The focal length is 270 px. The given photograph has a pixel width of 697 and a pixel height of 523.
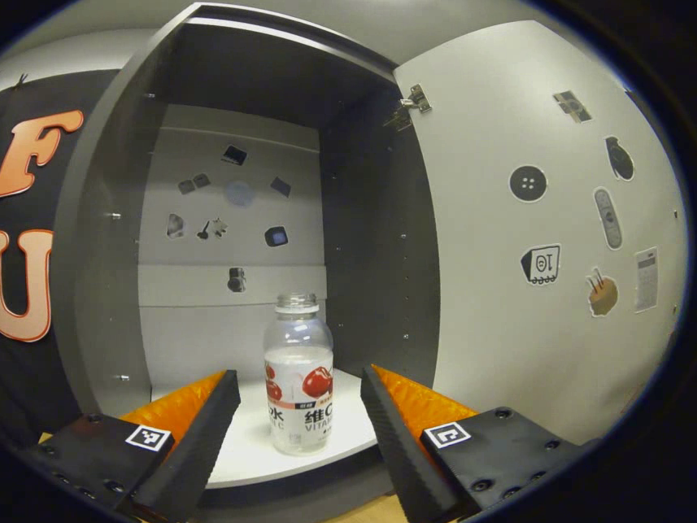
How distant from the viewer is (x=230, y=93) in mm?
346

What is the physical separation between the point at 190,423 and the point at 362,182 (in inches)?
16.87

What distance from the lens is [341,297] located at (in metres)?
0.457

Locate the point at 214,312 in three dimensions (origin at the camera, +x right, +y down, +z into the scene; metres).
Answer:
(-0.210, 0.096, 0.366)

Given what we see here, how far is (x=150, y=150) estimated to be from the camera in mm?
281

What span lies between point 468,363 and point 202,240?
16.96 inches

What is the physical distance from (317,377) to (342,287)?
26.1cm

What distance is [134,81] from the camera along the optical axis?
0.313ft

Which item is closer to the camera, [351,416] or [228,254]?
[351,416]

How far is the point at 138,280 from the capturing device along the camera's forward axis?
30.0 cm

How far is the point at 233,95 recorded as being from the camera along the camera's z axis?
355mm

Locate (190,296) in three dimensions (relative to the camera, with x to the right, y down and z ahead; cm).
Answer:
(-24.2, 6.5, 34.7)

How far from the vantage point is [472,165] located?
25.8 cm

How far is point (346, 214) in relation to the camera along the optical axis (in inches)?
17.86

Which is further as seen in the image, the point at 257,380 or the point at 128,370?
the point at 257,380

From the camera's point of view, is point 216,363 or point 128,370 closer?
point 128,370

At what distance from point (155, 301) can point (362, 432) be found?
361 millimetres
